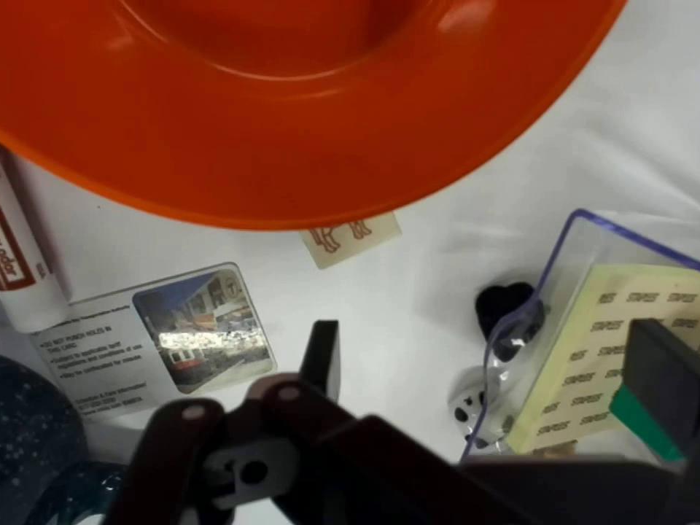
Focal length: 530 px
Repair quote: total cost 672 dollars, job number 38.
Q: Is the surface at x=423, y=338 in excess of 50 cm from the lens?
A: No.
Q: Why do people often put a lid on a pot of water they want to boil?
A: A lid keeps heat and steam in, so the water boils sooner.
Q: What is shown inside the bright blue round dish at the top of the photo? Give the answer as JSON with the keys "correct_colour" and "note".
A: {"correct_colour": "orange", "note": "The round dish at the top is orange, not blue, and nothing can be seen inside the part in view."}
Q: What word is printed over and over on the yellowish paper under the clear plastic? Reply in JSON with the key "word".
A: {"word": "STAPLES"}
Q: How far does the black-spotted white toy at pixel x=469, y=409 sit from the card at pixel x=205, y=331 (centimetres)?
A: 11.8
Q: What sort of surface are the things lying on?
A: A plain white surface
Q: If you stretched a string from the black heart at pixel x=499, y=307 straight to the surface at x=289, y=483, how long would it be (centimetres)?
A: 12.6
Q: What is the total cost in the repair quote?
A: The total cost in the repair quote is 672 dollars.
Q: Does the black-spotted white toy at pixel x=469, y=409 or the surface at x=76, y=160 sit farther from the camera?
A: black-spotted white toy at pixel x=469, y=409
